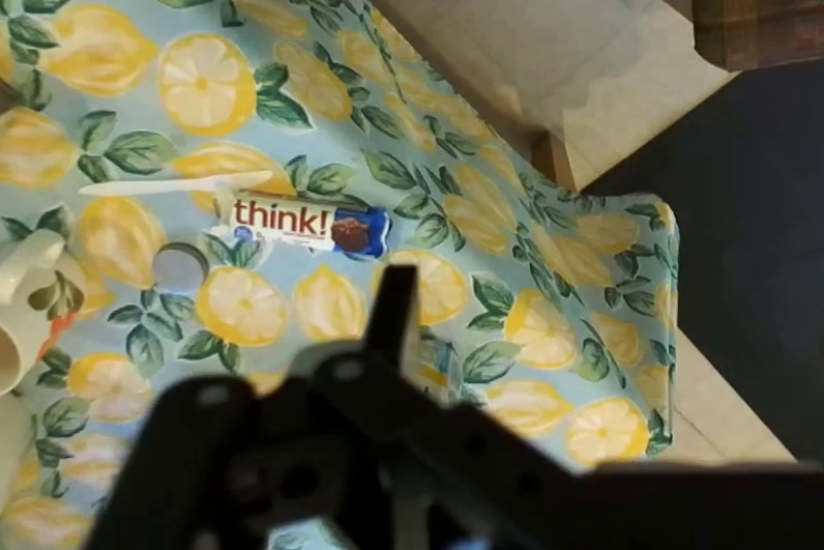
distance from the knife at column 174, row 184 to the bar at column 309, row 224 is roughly 11.3 centimetres
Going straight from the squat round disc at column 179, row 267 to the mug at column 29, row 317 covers 11.4 centimetres.
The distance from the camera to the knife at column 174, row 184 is 60.1 centimetres.
